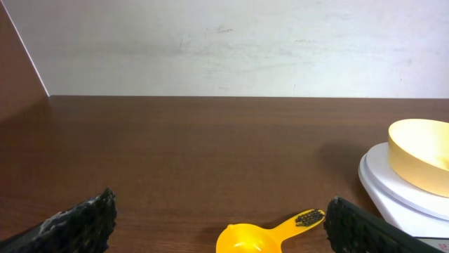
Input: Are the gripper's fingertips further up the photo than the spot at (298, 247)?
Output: yes
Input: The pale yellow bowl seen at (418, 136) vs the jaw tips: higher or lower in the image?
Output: higher
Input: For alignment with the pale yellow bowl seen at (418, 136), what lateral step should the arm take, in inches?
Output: 11.0in right
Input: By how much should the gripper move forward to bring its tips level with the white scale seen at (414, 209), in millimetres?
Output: 125mm
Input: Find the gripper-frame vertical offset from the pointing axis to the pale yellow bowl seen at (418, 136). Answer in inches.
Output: 3.3in down
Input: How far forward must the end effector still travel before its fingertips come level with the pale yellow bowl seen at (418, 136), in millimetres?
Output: 217mm
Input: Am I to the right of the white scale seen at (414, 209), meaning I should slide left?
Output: no
